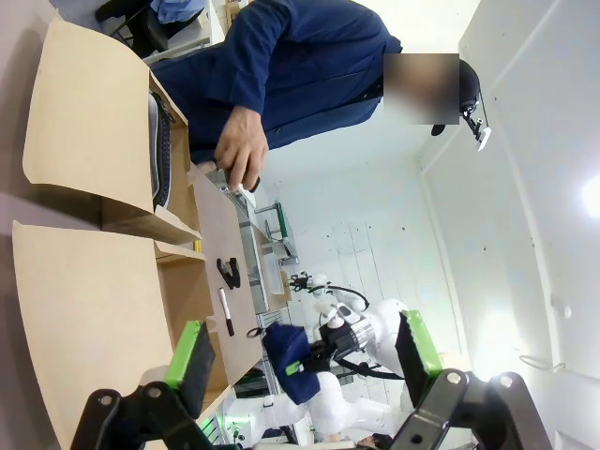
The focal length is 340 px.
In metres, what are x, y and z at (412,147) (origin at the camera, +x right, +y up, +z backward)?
(1.238, 0.909, -3.548)

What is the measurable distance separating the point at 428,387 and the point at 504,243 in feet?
8.648

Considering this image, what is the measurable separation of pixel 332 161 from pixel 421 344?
143.08 inches

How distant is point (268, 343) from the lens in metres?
0.723

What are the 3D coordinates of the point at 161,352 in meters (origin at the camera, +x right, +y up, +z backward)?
(-0.152, -0.135, -0.339)

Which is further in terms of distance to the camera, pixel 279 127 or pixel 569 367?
pixel 569 367

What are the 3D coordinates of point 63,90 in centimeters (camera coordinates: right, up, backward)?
(-24.0, 14.2, -26.6)

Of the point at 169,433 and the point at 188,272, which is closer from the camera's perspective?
the point at 169,433

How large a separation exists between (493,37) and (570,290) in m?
1.758

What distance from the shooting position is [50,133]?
0.251 metres

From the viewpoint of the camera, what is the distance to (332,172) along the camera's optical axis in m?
3.829

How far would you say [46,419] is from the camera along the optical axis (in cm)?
21.8

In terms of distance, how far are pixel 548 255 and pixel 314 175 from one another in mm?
2641

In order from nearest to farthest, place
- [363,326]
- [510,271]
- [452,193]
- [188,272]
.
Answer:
[188,272] → [363,326] → [510,271] → [452,193]

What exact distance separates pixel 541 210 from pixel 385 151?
202.5 centimetres

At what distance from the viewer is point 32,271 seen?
0.205 meters

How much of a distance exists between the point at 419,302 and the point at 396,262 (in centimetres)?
49.3

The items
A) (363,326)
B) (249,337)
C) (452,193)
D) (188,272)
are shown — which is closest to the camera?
(188,272)

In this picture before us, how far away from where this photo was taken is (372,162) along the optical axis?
12.388ft

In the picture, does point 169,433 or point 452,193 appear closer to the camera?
point 169,433

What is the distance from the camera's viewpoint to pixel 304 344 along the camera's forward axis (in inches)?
29.23

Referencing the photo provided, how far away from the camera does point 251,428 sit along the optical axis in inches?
37.23

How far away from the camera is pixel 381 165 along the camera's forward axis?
3784 mm
